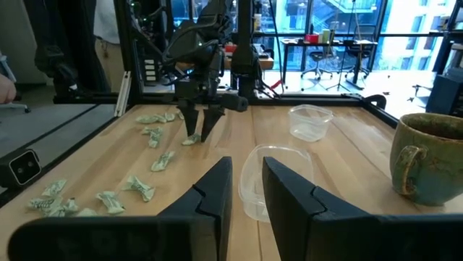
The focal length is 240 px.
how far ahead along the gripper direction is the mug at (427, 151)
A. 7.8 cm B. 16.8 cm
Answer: B. 16.8 cm
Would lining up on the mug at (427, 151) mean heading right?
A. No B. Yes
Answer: B. Yes
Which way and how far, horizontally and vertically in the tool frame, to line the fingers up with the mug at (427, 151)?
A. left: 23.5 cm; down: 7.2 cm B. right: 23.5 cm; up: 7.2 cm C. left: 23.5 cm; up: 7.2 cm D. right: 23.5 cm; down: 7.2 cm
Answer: D. right: 23.5 cm; down: 7.2 cm
